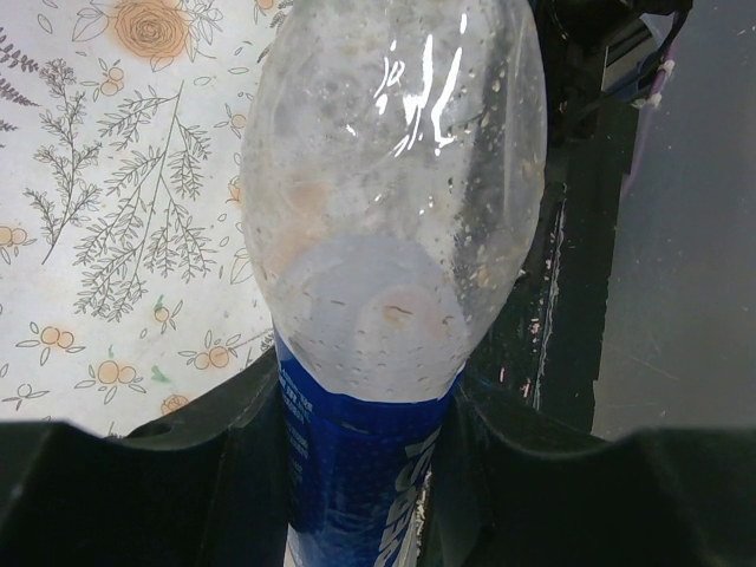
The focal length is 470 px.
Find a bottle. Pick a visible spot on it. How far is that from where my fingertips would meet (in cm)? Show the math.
Where the fingertips would meet: pixel (364, 343), depth ~ 14.9 cm
Bottle: pixel (395, 148), depth ~ 7.1 cm
Forward = object depth - fingertip depth = 7.1 - 14.9 = -7.8 cm
Right of the fingertips ~ 0.5 cm
Down from the fingertips ~ -3.9 cm
Total distance = sqrt(forward**2 + right**2 + down**2) = sqrt((-7.8)**2 + 0.5**2 + (-3.9)**2) = 8.7 cm
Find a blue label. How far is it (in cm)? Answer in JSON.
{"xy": [360, 454], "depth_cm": 9.0}
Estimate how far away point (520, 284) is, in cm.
35.5
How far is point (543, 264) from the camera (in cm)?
36.2
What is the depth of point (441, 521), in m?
0.100
